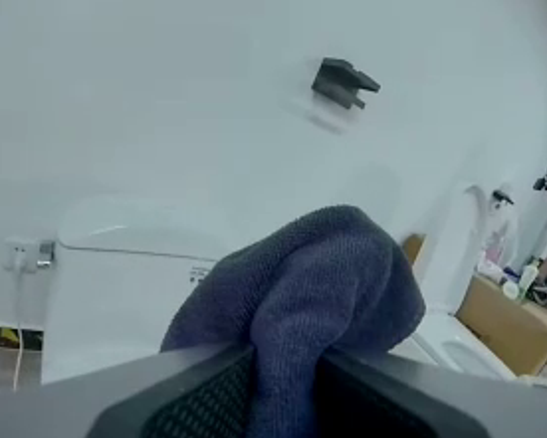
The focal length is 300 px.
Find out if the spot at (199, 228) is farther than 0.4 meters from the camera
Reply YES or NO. YES
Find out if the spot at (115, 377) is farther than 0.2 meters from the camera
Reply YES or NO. NO
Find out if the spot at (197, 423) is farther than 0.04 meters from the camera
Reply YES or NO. YES
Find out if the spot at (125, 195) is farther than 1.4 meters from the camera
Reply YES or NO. NO
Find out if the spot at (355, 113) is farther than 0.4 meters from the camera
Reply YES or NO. YES
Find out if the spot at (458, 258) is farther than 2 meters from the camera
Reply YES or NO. NO
